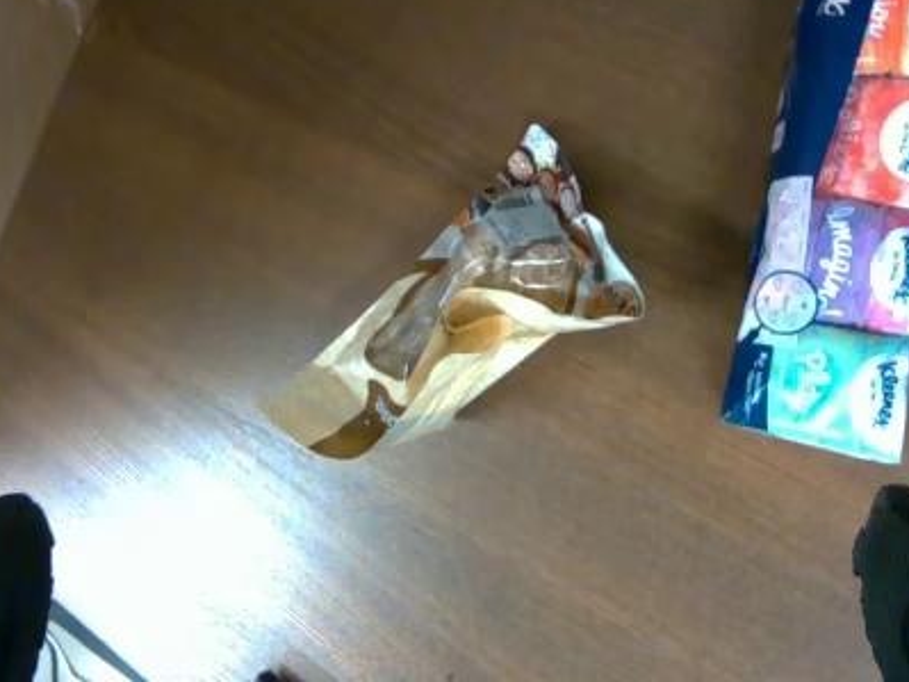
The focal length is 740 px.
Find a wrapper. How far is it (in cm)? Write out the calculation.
Pixel: (520, 279)
Endpoints: (363, 452), (591, 216)
Apparent size = √((591 - 363)² + (452 - 216)²) = 328 px
True size ≈ 16.8 cm
Distance = focal length × true size / apparent size = 740 × 16.8 / 328 = 37.9 cm
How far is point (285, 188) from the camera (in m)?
0.479
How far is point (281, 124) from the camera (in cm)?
48.4
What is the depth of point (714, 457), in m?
0.377
